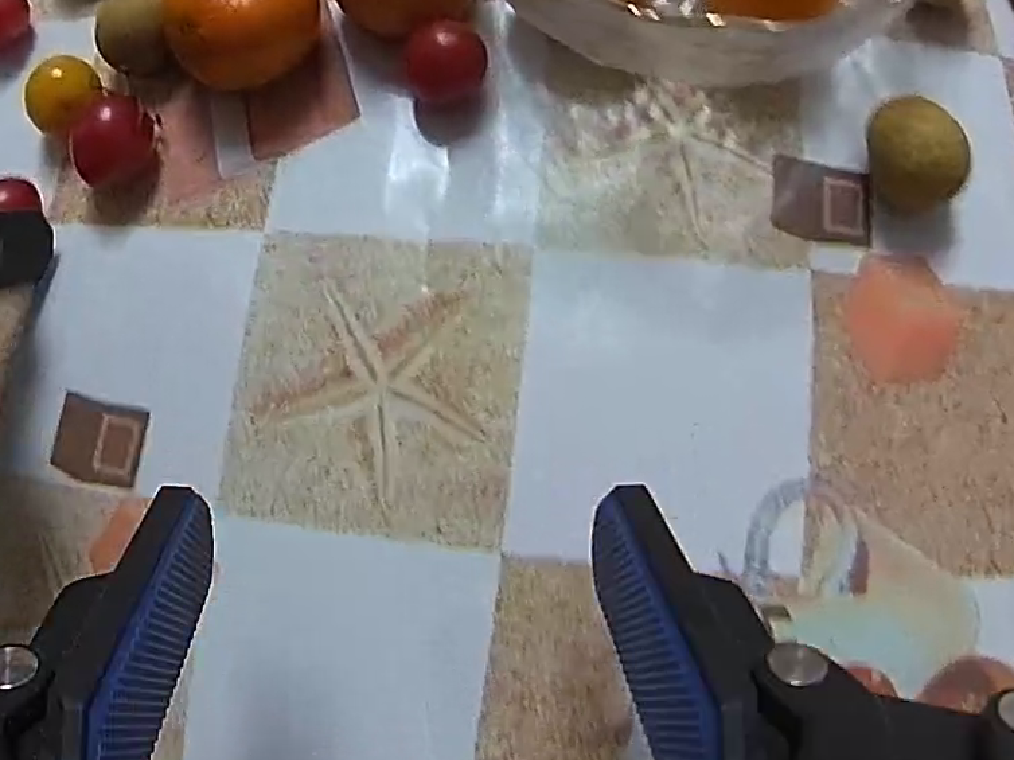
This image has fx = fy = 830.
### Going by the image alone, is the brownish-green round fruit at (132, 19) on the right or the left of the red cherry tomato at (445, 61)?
Left

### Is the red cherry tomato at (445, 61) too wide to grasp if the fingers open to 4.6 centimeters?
No

